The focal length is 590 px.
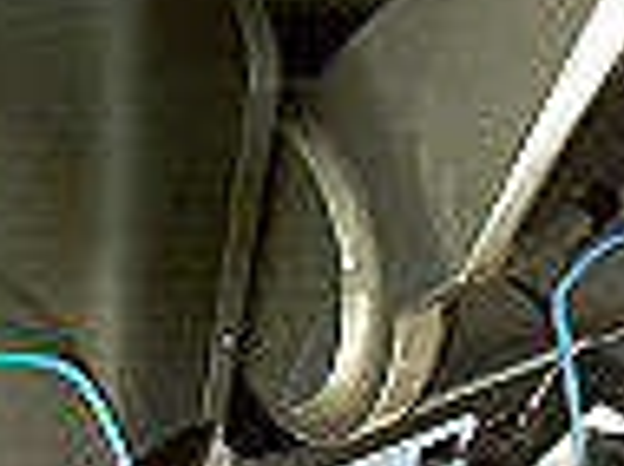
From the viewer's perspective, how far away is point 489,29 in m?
0.14

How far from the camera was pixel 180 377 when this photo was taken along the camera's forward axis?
0.23 m

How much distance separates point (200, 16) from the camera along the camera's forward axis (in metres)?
0.18

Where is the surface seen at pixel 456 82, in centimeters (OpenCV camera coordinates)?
(3.5, -3.7, 14.5)

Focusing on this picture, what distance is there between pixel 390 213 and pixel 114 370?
133mm

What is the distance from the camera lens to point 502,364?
8.62 inches

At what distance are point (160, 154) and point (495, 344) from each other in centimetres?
13.2

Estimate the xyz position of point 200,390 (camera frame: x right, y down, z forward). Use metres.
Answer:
(-0.043, 0.060, 0.223)

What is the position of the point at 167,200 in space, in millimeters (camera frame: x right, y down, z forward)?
(-50, -11, 203)

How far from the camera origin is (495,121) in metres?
0.14

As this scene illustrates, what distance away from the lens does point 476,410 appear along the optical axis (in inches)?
15.51

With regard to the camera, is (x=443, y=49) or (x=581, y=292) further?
(x=581, y=292)

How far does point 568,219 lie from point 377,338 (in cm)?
6.2

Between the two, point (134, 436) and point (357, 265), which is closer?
point (357, 265)

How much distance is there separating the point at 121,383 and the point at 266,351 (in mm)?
64

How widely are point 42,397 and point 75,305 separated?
1.46 inches

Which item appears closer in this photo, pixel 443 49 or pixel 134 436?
pixel 443 49

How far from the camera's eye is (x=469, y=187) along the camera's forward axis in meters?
0.14

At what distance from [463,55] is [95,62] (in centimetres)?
11.6

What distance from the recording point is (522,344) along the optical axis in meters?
0.22

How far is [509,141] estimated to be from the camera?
0.447ft
